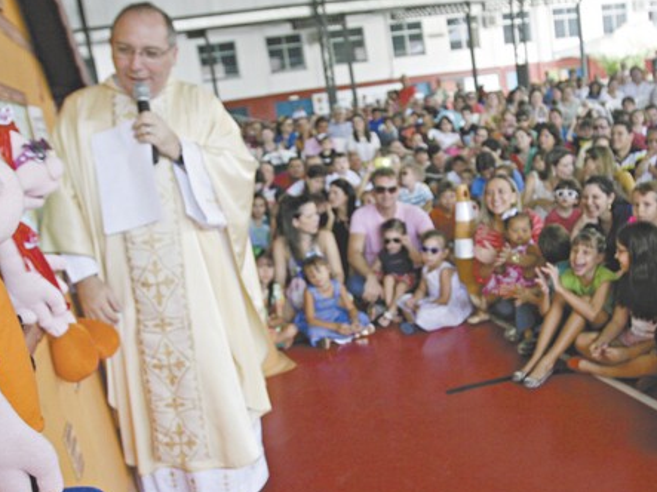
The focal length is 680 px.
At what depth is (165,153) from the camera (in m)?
2.28

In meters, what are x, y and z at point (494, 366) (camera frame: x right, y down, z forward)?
(0.98, 0.71, 3.92)

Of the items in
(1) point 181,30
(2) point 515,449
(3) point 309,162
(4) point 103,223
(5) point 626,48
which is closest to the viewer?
(4) point 103,223

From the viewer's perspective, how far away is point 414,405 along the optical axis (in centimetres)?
358

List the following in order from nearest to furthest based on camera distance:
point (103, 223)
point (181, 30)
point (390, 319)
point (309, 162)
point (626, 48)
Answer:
1. point (103, 223)
2. point (390, 319)
3. point (309, 162)
4. point (181, 30)
5. point (626, 48)

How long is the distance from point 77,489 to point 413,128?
330 inches

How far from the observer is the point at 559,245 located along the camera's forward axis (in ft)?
13.4

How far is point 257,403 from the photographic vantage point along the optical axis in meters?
2.71

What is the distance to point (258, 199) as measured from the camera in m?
5.77

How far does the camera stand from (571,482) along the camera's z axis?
264 cm

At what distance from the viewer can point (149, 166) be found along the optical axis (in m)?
2.45

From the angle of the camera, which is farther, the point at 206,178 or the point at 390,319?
the point at 390,319

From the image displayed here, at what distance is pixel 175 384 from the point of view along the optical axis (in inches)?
99.3

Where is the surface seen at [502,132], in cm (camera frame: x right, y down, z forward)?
(222, -145, 852)

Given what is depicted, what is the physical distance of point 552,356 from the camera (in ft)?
11.9

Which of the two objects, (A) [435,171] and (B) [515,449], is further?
(A) [435,171]

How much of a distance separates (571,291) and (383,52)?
18367mm

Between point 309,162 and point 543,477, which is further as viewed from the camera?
point 309,162

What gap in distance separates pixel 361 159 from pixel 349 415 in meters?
5.14

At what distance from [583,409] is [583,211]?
1459 mm

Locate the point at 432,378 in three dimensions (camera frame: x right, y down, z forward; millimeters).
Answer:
(604, 768, 3895)

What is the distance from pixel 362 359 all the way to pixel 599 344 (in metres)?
1.53

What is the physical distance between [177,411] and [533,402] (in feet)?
5.93
